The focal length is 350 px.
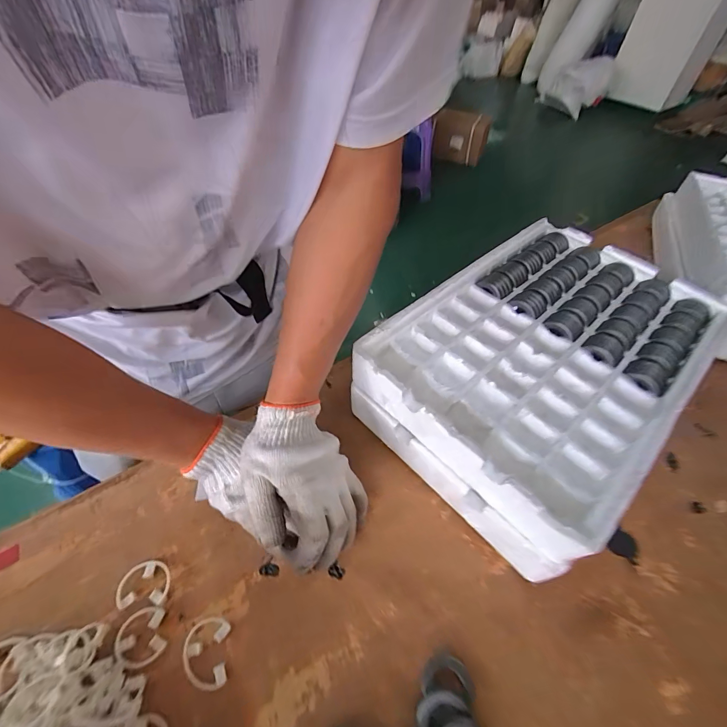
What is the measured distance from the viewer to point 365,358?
37.7 cm

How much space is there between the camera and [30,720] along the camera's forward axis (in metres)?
0.26

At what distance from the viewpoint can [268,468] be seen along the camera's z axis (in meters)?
0.32

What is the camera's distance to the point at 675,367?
40.5 cm

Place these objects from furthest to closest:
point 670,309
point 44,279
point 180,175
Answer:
point 670,309 → point 44,279 → point 180,175

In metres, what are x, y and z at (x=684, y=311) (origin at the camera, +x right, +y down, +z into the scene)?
(0.417, -0.066, 0.452)

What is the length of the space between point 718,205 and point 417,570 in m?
0.97

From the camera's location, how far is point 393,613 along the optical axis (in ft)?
1.10

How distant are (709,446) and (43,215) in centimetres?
76.6

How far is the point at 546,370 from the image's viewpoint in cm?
41.3

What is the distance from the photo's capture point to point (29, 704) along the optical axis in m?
0.26

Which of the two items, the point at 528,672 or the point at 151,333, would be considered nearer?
the point at 528,672

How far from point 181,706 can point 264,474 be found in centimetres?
19.9

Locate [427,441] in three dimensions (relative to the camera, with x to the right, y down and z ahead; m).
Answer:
(0.067, 0.081, 0.364)

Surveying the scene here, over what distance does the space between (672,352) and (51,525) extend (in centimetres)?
73.0

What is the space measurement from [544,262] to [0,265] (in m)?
0.60

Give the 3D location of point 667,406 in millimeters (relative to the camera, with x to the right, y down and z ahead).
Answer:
(321, 46, 365)

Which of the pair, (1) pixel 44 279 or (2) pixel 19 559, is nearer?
(1) pixel 44 279

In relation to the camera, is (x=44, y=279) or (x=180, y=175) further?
(x=44, y=279)

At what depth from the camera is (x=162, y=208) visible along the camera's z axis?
0.846ft

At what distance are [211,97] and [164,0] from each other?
1.95 inches

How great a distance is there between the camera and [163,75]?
0.18 m

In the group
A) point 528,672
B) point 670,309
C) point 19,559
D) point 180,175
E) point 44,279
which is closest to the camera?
point 180,175
